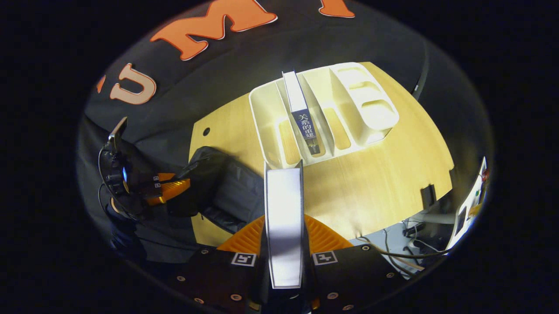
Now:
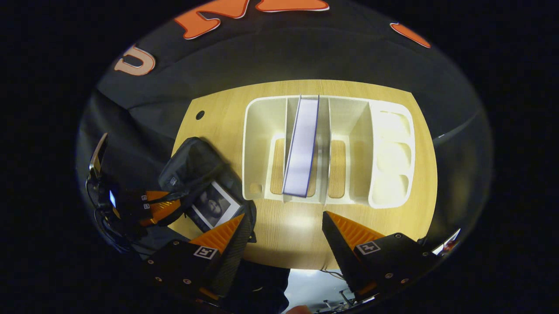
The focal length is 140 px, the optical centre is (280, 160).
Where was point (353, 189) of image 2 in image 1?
[357, 138]
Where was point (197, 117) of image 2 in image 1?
[204, 134]
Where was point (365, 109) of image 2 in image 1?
[330, 73]
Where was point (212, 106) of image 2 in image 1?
[215, 121]
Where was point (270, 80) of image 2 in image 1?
[256, 86]
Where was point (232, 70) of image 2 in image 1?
[224, 84]
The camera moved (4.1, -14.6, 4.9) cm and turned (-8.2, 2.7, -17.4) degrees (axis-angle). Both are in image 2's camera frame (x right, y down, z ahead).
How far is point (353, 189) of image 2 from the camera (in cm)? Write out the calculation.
Same point in image 1: (357, 138)
Lens distortion: too large to triangulate
Depth by eye ≈ 31.4 cm
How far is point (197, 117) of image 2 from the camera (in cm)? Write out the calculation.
Same point in image 1: (204, 134)
Lens distortion: too large to triangulate
Depth by eye ≈ 57.4 cm
